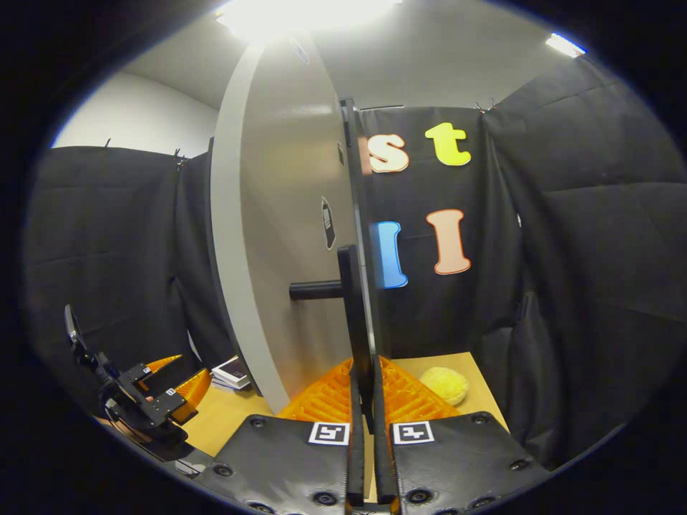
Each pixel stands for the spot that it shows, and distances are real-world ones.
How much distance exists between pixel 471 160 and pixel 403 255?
563 millimetres

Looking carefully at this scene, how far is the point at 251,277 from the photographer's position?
0.079 m

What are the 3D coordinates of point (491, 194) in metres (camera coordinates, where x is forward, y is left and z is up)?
(0.774, -0.604, 0.302)

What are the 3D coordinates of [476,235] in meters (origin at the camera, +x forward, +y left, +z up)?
(0.815, -0.537, 0.105)

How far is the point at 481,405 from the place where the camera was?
427 millimetres

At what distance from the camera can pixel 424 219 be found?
852mm

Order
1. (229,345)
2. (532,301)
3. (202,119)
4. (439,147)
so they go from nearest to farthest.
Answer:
(532,301), (439,147), (229,345), (202,119)

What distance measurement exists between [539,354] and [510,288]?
0.339m

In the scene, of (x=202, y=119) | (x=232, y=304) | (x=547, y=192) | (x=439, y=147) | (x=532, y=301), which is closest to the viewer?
(x=232, y=304)

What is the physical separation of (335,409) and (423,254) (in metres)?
0.854

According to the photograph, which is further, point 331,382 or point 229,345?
point 229,345

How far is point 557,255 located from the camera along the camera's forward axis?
49.4 centimetres

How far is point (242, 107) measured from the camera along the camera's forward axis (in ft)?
0.231

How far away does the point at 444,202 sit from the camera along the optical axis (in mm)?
830

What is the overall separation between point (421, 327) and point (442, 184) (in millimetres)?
688

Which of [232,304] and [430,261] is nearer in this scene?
[232,304]

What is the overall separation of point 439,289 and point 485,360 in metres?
0.457

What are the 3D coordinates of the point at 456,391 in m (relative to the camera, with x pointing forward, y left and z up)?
(0.454, -0.289, -0.403)

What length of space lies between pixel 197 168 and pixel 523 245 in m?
1.552

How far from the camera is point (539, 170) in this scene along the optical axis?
0.502m

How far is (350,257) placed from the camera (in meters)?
0.101

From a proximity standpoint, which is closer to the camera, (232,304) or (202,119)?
(232,304)

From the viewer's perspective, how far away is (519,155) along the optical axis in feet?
1.900
